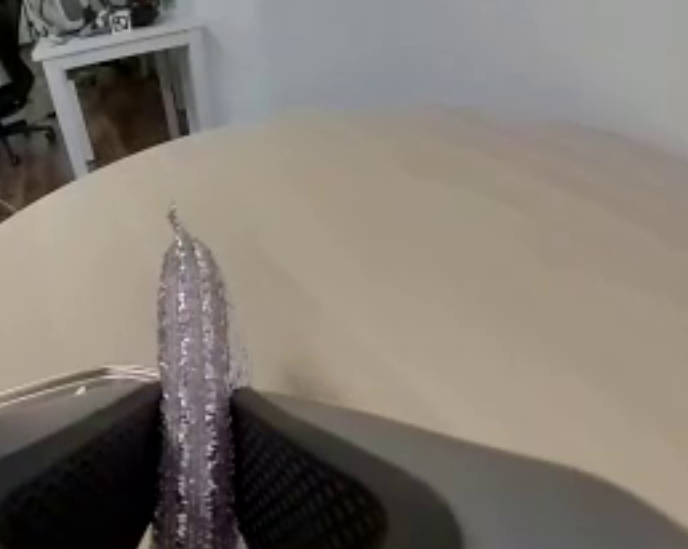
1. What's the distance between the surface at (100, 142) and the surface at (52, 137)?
Measured in 3D, the distance from the surface at (100, 142) to the surface at (52, 137) is 435 millimeters.
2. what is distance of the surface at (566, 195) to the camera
Along the camera's viewing axis, the surface at (566, 195) is 419 millimeters out.
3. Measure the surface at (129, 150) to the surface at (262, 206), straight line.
The estimated distance from the surface at (262, 206) to the surface at (129, 150) is 2075 millimeters.
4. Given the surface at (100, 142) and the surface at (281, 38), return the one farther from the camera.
For the surface at (100, 142) versus the surface at (281, 38), the deeper object is the surface at (100, 142).
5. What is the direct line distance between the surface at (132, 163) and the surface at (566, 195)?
The Euclidean distance from the surface at (132, 163) to the surface at (566, 195) measures 479 millimeters.
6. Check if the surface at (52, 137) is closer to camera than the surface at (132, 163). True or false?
false
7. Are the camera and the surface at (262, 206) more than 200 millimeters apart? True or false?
true
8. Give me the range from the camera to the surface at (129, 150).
From the look of it, the surface at (129, 150) is 1991 millimeters from the camera.
